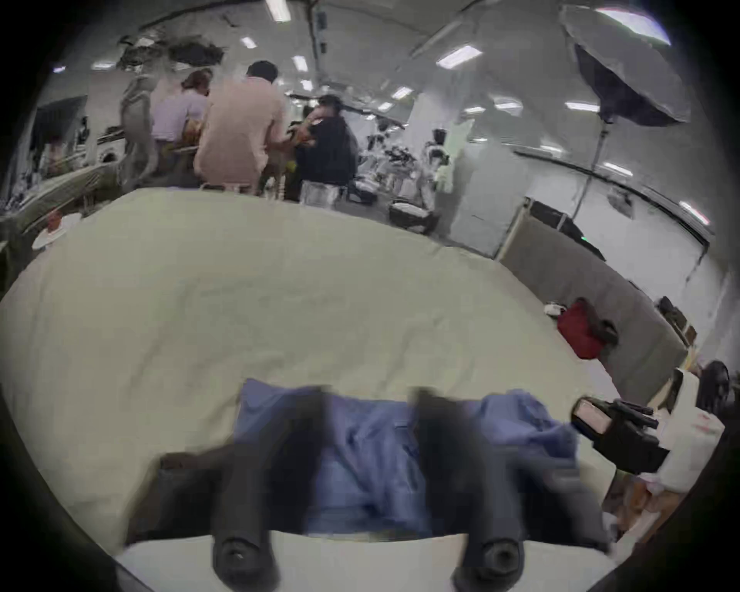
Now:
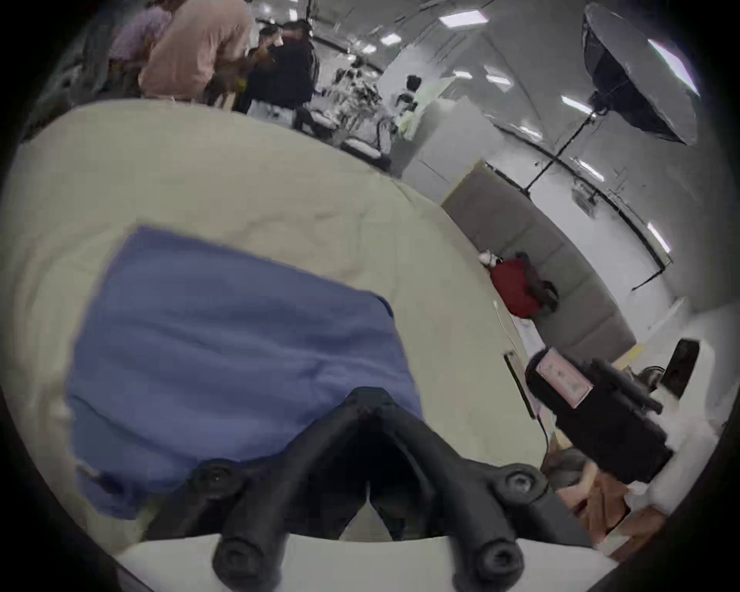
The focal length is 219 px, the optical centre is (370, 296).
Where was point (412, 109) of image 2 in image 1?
[445, 163]
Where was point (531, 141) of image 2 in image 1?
[555, 158]
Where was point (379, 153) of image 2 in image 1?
[427, 212]
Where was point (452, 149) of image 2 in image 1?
[491, 194]
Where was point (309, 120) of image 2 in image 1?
[354, 189]
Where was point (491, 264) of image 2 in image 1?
[557, 313]
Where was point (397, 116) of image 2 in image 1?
[433, 172]
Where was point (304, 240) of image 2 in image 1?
[439, 350]
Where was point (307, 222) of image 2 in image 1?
[433, 332]
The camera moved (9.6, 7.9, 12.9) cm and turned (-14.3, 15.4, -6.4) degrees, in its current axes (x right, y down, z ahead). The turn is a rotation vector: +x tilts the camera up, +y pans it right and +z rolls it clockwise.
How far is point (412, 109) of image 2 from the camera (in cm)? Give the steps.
Match in image 1: (445, 163)
Lens distortion: too large to triangulate
Depth by eye ≈ 209.8 cm
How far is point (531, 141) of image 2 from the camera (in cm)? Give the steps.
Match in image 1: (555, 158)
Lens distortion: too large to triangulate
Depth by eye ≈ 464.4 cm
